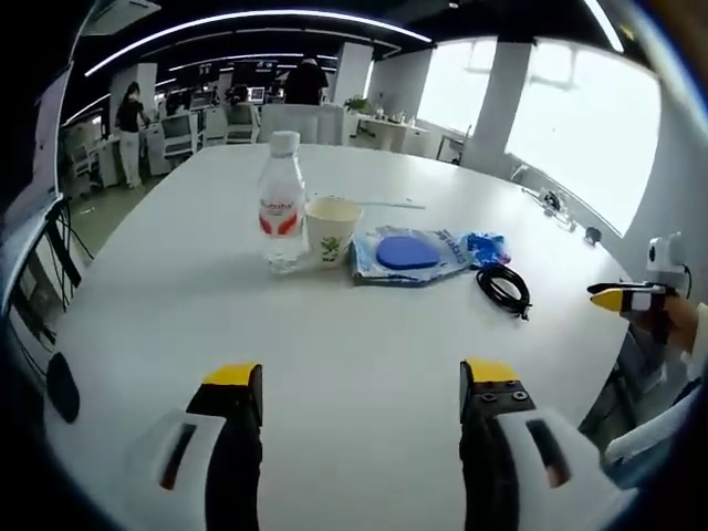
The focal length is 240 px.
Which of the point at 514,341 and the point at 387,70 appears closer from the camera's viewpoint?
the point at 514,341

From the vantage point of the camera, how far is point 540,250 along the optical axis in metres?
0.54

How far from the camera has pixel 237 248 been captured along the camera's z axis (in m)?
0.32

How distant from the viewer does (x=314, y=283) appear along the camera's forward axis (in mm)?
297

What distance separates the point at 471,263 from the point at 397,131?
3448mm

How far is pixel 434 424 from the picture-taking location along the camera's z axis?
178mm

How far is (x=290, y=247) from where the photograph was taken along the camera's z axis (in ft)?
0.91

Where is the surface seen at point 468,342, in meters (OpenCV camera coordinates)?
(0.137, 0.101, 0.263)

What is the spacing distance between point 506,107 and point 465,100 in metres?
0.95

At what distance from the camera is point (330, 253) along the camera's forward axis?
0.30 m

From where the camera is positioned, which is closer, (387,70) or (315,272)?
(315,272)

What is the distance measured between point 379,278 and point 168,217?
17.19 inches

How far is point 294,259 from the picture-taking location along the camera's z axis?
0.979ft

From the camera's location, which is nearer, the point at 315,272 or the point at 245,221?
the point at 315,272

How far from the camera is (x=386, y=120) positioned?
10.066 feet

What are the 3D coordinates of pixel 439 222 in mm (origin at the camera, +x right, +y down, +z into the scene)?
(180, -92, 509)

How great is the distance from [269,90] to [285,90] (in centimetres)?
80.8

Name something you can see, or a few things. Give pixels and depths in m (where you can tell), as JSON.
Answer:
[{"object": "white table", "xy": [332, 365], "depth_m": 0.215}, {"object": "blue disc", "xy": [405, 253], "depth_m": 0.366}, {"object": "paper cup", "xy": [332, 231], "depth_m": 0.280}, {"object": "clear water bottle", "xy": [282, 202]}]
